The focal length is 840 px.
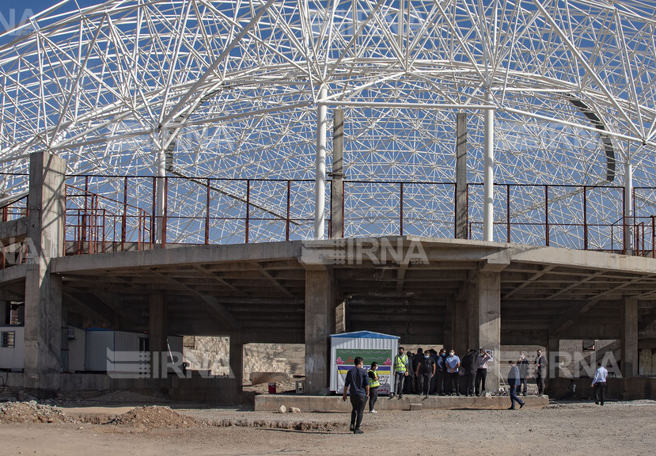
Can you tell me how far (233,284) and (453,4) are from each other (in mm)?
11895

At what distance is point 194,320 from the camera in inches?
1367

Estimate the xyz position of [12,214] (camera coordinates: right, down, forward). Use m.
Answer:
(-11.84, -0.50, 31.97)

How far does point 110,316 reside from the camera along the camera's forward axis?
3233 centimetres

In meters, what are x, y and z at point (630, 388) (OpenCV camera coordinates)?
(10.10, 5.35, 27.86)

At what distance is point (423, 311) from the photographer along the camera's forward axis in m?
35.5

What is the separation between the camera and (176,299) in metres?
32.7

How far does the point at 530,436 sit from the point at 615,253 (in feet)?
35.6

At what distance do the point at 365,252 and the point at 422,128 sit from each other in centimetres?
2589

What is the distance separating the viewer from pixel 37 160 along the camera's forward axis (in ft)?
85.1

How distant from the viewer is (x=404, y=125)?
49.8m

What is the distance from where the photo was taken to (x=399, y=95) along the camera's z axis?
1631 inches

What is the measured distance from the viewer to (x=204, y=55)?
1384 inches

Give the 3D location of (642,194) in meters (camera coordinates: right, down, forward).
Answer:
(18.86, -2.01, 49.64)

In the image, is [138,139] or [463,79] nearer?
[463,79]

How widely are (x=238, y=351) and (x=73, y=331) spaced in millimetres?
11988

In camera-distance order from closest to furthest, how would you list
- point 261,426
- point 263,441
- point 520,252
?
point 263,441 < point 261,426 < point 520,252

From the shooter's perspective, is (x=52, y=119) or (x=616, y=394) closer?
(x=616, y=394)

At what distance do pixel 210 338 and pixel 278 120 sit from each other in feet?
70.3

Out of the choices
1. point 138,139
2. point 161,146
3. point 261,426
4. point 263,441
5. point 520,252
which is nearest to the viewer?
point 263,441

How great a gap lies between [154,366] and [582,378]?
51.6ft

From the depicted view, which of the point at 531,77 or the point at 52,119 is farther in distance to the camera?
the point at 52,119

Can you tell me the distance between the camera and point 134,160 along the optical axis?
145ft
